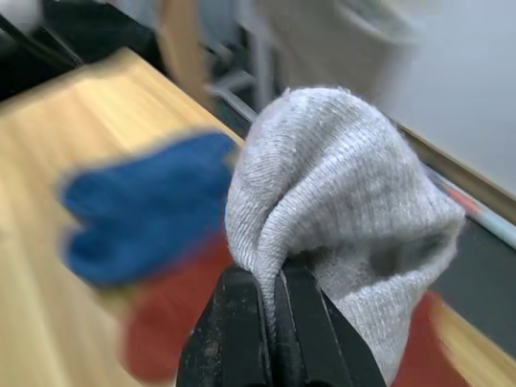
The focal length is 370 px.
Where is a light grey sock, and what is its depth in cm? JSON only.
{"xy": [330, 189], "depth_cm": 8.4}
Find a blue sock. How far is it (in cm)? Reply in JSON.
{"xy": [147, 210], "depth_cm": 32.1}
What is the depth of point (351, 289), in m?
0.097
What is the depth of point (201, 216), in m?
0.311
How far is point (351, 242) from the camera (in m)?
0.092
